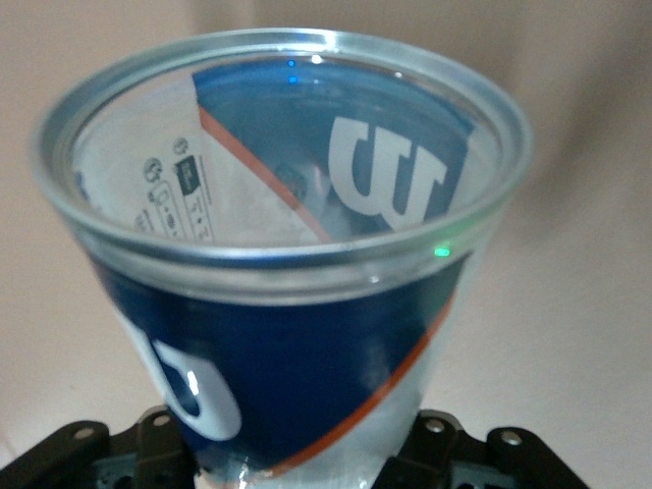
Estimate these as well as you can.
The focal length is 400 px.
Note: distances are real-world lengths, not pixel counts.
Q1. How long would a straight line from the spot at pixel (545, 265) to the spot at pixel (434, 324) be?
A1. 5.0cm

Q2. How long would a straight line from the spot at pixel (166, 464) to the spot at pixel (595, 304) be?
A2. 16.7cm

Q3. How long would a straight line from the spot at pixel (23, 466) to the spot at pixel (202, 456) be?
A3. 4.0cm

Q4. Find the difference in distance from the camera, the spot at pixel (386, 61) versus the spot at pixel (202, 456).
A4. 2.7cm

